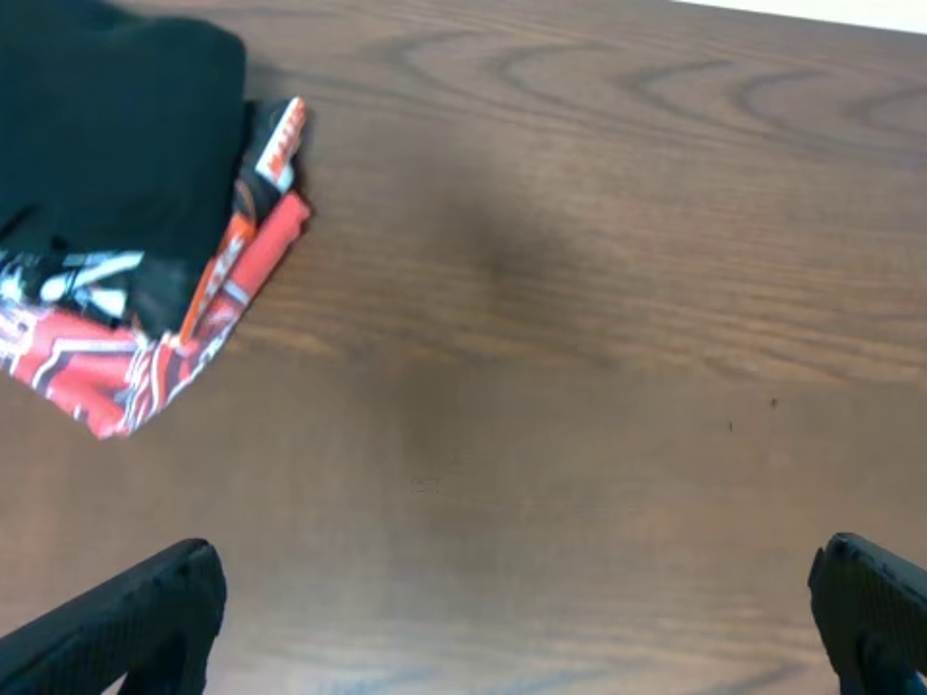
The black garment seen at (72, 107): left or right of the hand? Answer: left
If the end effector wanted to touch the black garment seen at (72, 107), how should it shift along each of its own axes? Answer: 23.0 centimeters left / 4.4 centimeters up / 26.8 centimeters forward
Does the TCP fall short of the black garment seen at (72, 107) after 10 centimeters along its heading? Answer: yes
